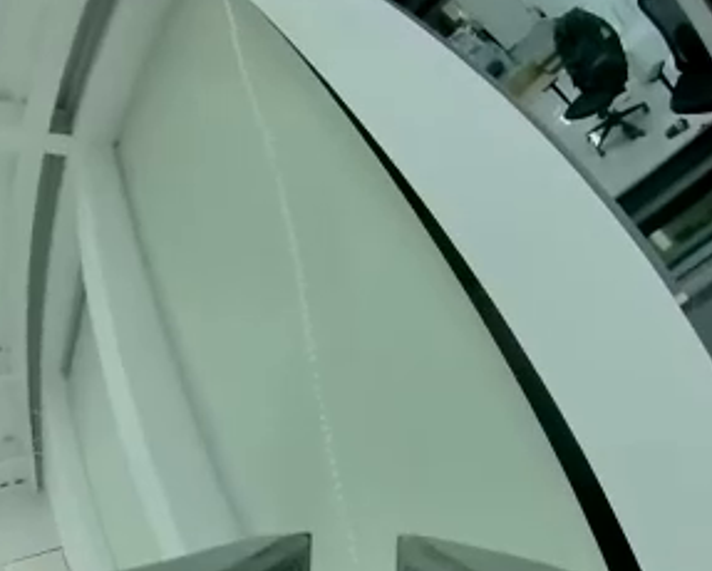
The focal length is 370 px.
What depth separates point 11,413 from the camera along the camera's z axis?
241.7cm

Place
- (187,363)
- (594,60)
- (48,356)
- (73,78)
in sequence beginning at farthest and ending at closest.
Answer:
(594,60) > (48,356) > (73,78) > (187,363)

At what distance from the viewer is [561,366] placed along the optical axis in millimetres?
204

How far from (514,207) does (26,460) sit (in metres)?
5.102

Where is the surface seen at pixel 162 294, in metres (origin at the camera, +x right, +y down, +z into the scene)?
(-0.505, 0.011, 0.922)

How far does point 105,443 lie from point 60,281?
0.823 metres

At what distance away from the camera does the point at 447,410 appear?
350 millimetres

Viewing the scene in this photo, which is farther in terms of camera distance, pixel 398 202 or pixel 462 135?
pixel 398 202

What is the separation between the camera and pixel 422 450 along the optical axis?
14.57 inches

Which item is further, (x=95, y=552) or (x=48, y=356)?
(x=48, y=356)

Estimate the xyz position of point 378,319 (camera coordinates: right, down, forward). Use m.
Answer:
(0.025, 0.037, 0.424)

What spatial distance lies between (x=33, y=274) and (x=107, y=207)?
1041mm

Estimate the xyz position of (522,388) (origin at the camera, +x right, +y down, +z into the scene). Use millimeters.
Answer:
(142, 84, 293)

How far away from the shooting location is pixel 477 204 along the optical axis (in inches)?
9.67

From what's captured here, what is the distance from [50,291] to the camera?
1.604m

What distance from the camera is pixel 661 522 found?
6.00 inches

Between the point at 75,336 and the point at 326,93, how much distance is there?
2130 mm

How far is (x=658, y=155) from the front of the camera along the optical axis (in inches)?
100.87

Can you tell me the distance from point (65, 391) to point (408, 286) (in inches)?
103.57

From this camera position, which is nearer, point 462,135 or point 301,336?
point 462,135

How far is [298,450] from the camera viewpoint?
1.766 feet

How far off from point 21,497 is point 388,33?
6.098 metres

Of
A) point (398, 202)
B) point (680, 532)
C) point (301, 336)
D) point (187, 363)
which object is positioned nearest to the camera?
point (680, 532)
